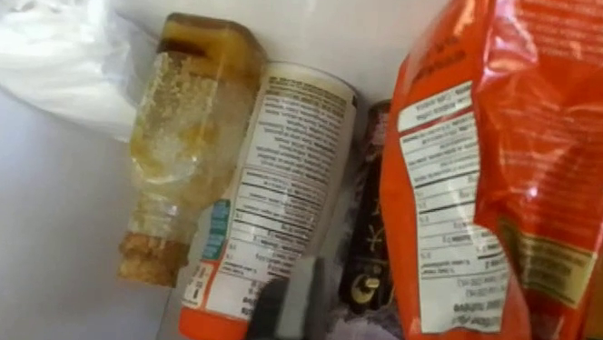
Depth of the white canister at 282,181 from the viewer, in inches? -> About 12.8 in
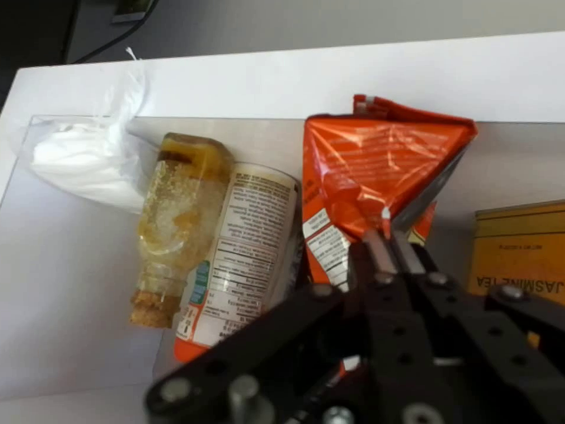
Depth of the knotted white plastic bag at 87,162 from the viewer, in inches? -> About 11.3 in
